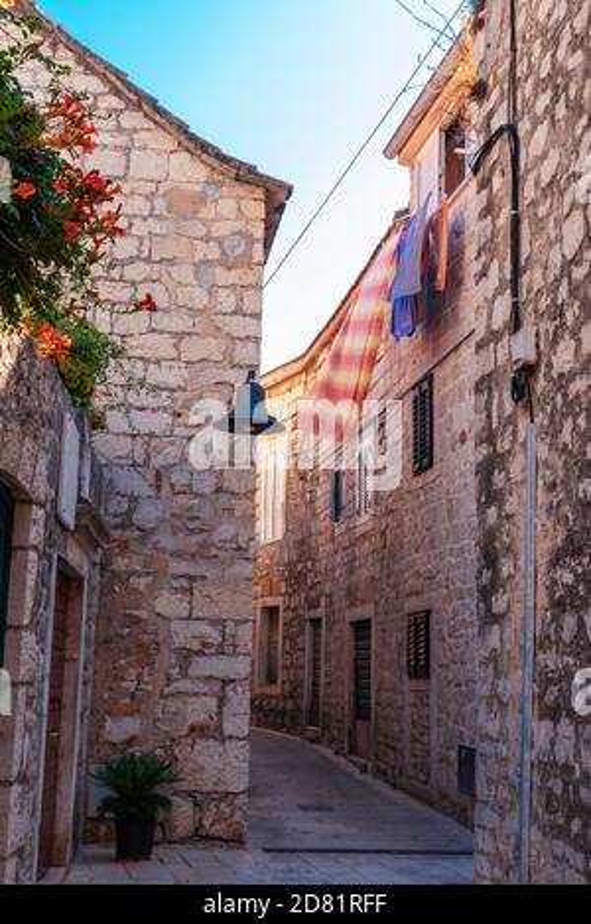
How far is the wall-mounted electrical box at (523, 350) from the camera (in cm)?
505.5
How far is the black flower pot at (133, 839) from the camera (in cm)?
754.3
